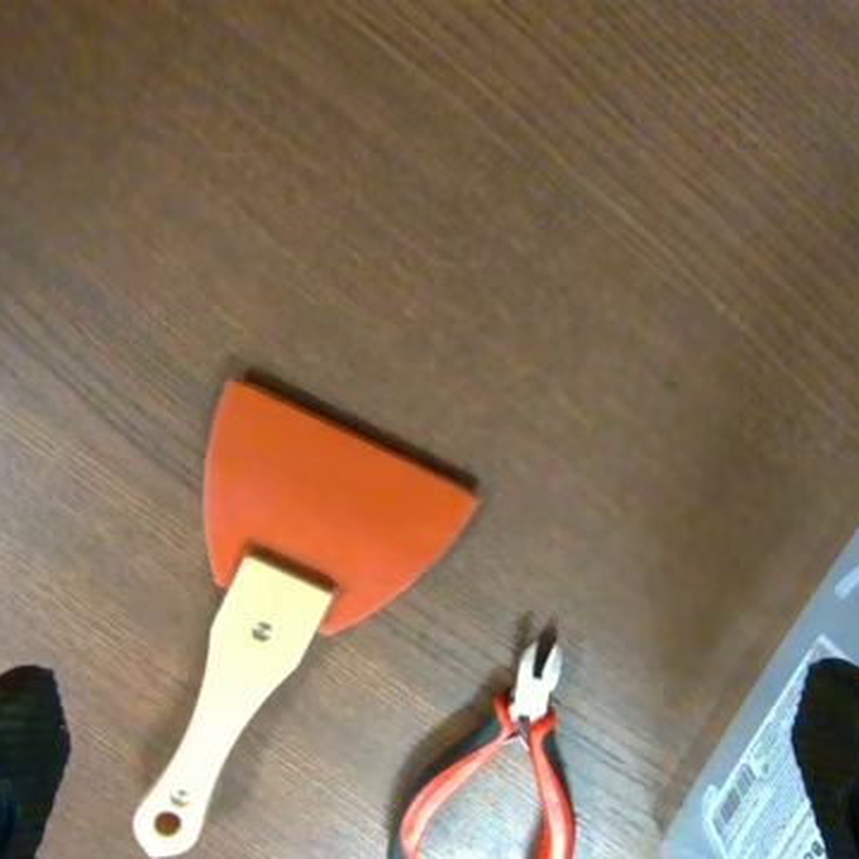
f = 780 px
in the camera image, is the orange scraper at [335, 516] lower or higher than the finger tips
In the camera image, the orange scraper at [335, 516] appears higher than the finger tips.
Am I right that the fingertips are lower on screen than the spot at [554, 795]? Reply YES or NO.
NO.
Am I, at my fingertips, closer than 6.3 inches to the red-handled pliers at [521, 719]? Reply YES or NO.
NO
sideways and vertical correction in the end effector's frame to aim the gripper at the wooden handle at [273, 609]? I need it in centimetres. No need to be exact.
Aligning the claw with the wooden handle at [273, 609] in the gripper's own frame takes 6 centimetres to the left and 11 centimetres down.
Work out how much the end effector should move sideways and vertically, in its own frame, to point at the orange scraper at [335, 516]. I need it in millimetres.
In the end effector's frame, pointing the fingers straight at the orange scraper at [335, 516] calls for a shift of 36 millimetres to the left and 77 millimetres down.
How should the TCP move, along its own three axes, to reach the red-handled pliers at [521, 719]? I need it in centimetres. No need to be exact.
Using the gripper's own axes, the move from the fingertips to the red-handled pliers at [521, 719] is 3 centimetres to the right, 16 centimetres down and 15 centimetres forward.
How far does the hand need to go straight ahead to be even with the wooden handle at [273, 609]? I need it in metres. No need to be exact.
The wooden handle at [273, 609]: 0.15 metres.
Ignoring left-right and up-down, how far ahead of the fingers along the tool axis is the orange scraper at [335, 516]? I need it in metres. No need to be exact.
Looks like 0.16 metres.
